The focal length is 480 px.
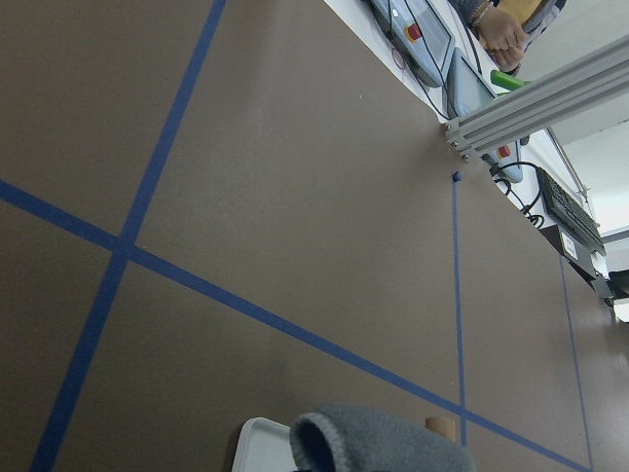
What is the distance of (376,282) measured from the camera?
0.473m

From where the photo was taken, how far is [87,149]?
29.4 centimetres

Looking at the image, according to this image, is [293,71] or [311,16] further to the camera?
[311,16]

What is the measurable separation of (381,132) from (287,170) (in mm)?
190

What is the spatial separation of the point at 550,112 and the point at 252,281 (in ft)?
1.590

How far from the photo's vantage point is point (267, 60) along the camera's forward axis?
452 millimetres

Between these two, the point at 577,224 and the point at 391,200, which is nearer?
the point at 391,200

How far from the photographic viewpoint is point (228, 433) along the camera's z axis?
12.04 inches

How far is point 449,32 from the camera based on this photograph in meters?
1.089

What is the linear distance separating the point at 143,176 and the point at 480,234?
519 millimetres

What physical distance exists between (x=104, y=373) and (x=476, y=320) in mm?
472

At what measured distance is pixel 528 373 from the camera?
67.5 centimetres

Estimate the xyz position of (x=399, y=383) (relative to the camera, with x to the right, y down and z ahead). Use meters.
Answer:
(0.080, 0.139, 0.451)

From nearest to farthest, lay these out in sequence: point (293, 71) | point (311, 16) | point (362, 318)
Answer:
point (362, 318) < point (293, 71) < point (311, 16)

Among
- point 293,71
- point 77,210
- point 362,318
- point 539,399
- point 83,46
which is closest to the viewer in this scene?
point 77,210

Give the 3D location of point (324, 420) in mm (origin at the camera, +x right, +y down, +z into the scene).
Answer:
(4, 85, 219)

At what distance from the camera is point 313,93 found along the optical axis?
1.612ft

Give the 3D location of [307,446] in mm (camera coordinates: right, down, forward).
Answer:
(-3, 98, 221)

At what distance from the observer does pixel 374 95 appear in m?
0.584

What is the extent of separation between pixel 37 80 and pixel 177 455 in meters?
0.236

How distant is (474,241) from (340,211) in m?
0.289

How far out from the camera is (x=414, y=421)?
0.451m
